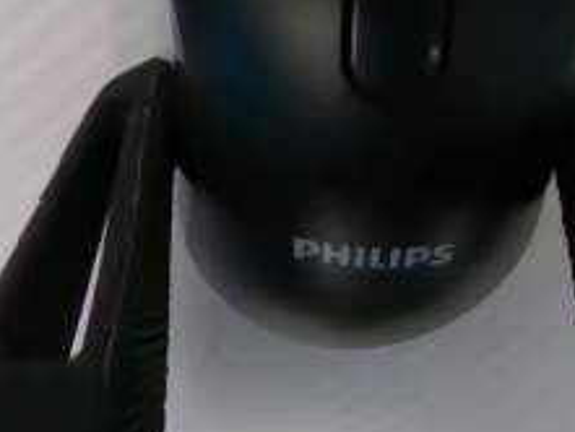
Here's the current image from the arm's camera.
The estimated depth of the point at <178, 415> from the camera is 6.6 in.
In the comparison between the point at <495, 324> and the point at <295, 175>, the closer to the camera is the point at <295, 175>.
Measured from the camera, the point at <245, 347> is 6.3 in away.
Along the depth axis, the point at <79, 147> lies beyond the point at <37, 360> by 1.0 in.
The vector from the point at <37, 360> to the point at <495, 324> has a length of 3.9 in.
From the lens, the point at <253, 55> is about 3.8 in away.
